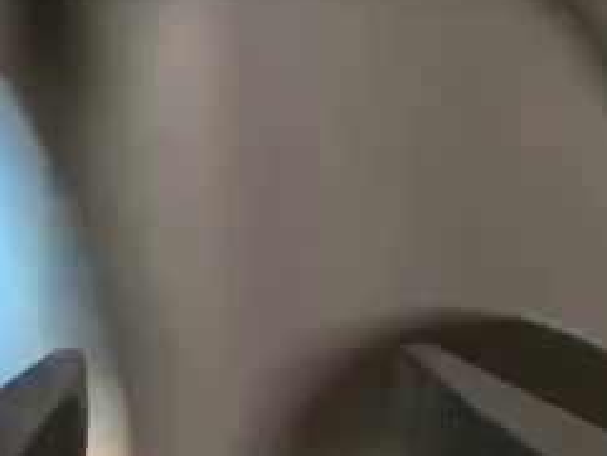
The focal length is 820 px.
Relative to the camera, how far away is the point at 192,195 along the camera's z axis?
1.332 ft

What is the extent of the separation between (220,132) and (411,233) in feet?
0.377

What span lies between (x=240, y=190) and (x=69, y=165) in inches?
3.51

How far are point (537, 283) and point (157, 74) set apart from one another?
233 millimetres

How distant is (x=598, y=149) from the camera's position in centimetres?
46.8

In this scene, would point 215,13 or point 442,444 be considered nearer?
point 442,444

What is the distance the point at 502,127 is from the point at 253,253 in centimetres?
17.0

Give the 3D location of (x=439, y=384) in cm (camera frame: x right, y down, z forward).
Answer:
(1.5, 1.8, 9.6)

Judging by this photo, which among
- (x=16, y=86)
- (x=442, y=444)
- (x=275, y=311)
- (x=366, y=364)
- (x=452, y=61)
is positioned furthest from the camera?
(x=452, y=61)

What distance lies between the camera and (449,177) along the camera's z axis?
0.438m

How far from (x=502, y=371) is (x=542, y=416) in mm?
212

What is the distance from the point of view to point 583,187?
0.446m

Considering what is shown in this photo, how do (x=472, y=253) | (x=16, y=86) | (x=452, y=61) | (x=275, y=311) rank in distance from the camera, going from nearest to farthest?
(x=275, y=311)
(x=472, y=253)
(x=16, y=86)
(x=452, y=61)

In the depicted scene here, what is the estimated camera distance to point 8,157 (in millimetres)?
408

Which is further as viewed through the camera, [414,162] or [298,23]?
[298,23]

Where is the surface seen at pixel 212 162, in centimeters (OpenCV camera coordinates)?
(-4.8, -3.4, 42.5)

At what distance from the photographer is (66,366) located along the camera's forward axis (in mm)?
94

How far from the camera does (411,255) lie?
39.9 centimetres

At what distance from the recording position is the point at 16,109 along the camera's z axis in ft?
1.426

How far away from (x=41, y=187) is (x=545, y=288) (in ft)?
0.796

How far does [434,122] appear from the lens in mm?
470

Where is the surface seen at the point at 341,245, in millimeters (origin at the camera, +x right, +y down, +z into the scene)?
(16, 8, 396)

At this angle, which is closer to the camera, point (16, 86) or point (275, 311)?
point (275, 311)
